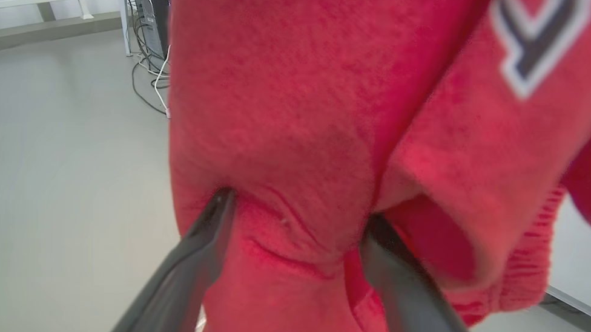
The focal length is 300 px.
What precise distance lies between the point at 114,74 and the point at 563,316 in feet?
6.240

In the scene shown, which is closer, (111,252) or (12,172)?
(111,252)

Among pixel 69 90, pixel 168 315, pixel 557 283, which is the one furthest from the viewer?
pixel 69 90

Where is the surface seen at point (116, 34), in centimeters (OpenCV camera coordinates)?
(-116.4, -85.6, 194.6)

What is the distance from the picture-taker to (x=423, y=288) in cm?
6.8

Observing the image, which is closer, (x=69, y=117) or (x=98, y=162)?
(x=98, y=162)

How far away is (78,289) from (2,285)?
0.536 feet

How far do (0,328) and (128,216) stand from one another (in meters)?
0.315

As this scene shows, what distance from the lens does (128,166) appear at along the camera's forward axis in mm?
899

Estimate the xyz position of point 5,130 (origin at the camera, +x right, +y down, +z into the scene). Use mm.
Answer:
(-1003, -123, 995)

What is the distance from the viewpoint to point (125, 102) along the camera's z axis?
1250 mm

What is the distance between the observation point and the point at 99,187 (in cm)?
81.4

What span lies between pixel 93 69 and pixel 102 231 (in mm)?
1223

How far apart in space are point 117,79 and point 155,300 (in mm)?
1680

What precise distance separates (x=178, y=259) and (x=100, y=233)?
760 millimetres

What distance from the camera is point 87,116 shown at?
1.144 metres

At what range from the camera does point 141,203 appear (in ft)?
2.541

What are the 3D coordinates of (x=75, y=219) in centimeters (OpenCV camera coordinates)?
(-54.3, 13.2, 71.4)

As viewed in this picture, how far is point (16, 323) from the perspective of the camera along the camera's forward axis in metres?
0.500

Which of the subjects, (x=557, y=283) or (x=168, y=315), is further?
(x=557, y=283)

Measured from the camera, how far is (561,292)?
0.521 meters

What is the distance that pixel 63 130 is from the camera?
1.046 m

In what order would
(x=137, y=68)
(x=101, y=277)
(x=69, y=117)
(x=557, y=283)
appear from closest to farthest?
(x=557, y=283), (x=101, y=277), (x=69, y=117), (x=137, y=68)
